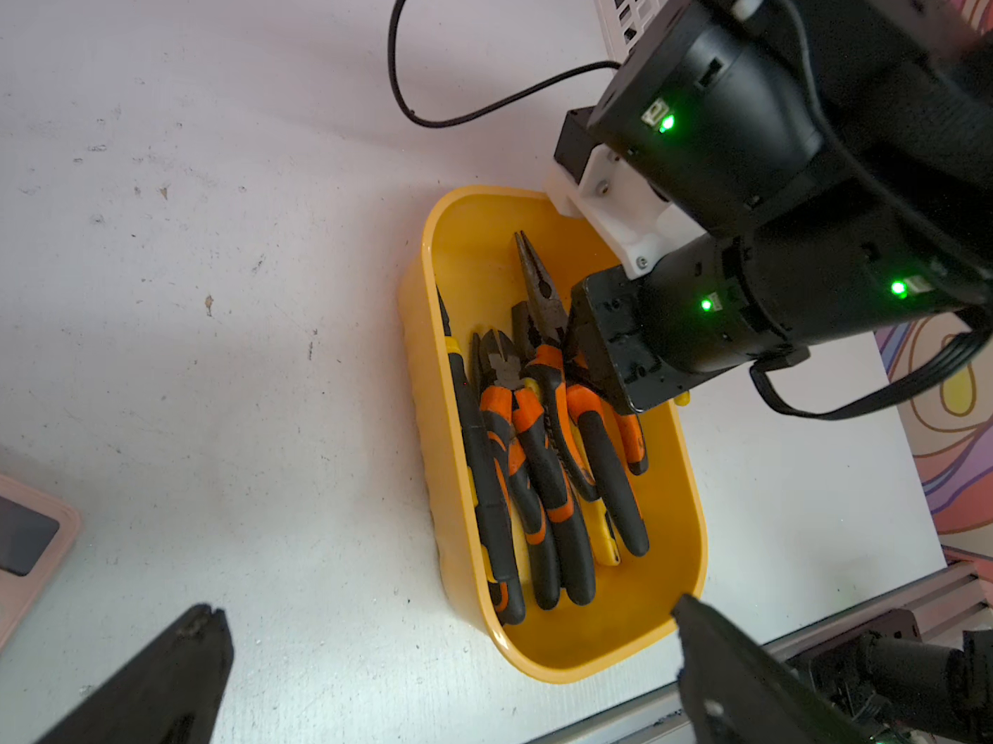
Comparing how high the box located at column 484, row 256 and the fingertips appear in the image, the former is higher.
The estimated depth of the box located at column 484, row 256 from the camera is 33.1 cm.
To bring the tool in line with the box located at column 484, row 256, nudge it right.
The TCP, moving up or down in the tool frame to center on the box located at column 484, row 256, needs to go 0.2 cm up.
